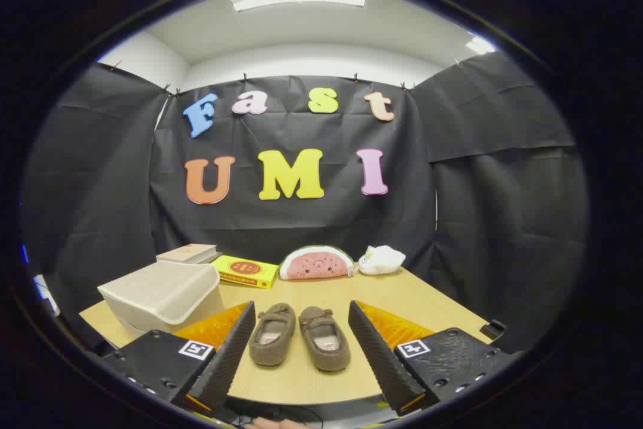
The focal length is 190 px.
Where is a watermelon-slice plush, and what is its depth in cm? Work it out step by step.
Position in the image: (314, 261)
Endpoints: (282, 263), (352, 260)
Size in the image = √((352 - 282)² + (263 - 260)²) = 70 px
Real size ≈ 28.4 cm
Depth = focal length · real size / size in the image = 190 · 28.4 / 70 = 77.1 cm
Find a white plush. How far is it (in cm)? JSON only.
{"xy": [382, 260], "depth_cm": 70.8}
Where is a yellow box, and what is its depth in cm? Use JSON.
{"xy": [242, 271], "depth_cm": 68.2}
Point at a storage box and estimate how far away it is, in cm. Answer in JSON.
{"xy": [160, 298], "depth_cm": 23.2}
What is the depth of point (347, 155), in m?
1.048
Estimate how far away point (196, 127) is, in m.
1.040
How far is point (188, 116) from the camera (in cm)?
103.2
